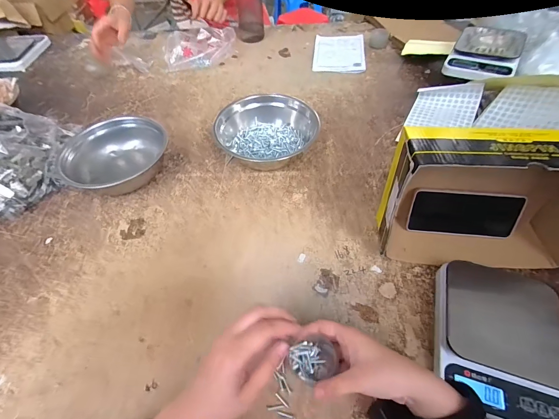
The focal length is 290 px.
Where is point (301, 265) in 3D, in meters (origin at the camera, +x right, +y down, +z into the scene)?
(0.036, 0.091, 0.479)

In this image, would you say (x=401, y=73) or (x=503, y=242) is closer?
(x=503, y=242)

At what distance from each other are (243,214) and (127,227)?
0.691 ft

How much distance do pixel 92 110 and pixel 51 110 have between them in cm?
12.4

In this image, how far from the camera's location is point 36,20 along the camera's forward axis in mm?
2029

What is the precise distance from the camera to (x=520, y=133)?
38.0 cm

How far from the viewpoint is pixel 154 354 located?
40.2 centimetres

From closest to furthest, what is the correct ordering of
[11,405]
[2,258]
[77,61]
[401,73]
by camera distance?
1. [11,405]
2. [2,258]
3. [401,73]
4. [77,61]

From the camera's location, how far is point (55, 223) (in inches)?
21.63

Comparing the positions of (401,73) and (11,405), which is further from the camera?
(401,73)

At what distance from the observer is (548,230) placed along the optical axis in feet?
1.535

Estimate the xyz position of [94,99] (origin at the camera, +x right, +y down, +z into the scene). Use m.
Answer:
(-0.510, -0.303, 0.811)

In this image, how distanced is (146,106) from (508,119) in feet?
2.796

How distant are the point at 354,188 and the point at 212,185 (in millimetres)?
282

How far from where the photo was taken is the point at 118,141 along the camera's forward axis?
24.81 inches

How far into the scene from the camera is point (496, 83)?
0.658 metres

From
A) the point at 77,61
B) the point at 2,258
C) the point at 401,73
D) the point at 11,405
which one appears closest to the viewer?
the point at 11,405

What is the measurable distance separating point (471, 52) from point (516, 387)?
0.715 metres

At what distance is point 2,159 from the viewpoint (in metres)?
0.561

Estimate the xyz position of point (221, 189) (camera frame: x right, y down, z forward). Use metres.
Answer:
(-0.114, -0.040, 0.583)

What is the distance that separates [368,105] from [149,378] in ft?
2.365

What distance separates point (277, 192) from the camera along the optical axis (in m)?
0.577
